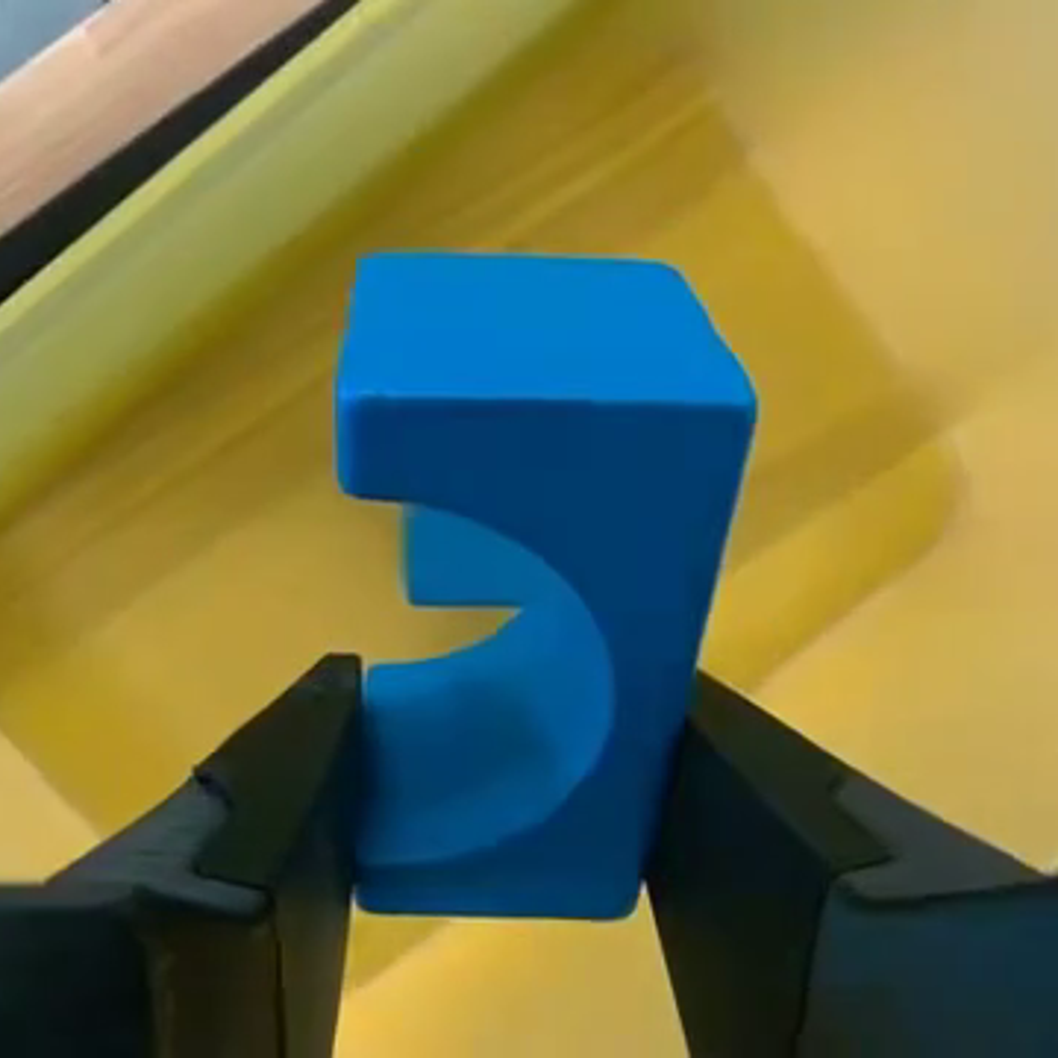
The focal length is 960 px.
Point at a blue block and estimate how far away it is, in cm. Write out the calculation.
Pixel: (536, 662)
Endpoints: (535, 914), (547, 259)
Span in the image = √((547 − 535)² + (914 − 259)²) = 655 px
Actual span ≈ 6.4 cm
Depth = focal length × actual span / span in the image = 960 × 6.4 / 655 = 9.4 cm
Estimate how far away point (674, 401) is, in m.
0.068
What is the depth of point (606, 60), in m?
0.156
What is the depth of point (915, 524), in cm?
17.1
